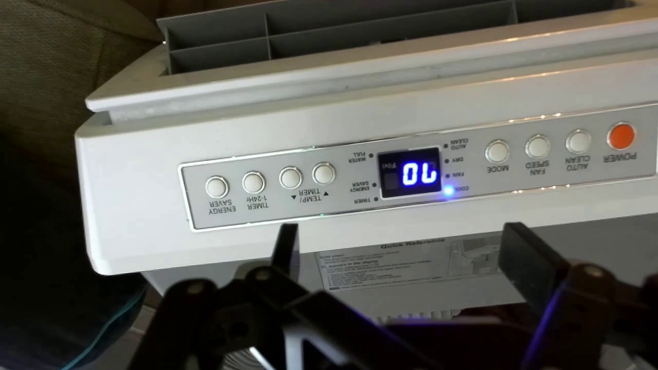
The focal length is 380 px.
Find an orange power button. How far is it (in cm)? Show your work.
Position in the image: (621, 136)
Opposite edges: (615, 148), (627, 124)
Size in the image = sqrt((627 - 615)^2 + (148 - 124)^2) = 27 px
Real size: about 1.7 cm
Depth = focal length * real size / size in the image = 380 * 1.7 / 27 = 23.9 cm
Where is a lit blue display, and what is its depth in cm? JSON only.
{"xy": [410, 173], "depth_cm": 25.2}
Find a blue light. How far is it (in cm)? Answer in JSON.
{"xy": [448, 191], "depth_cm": 25.4}
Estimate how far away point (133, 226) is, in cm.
26.8
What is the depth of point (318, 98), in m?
0.253
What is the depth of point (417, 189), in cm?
25.5
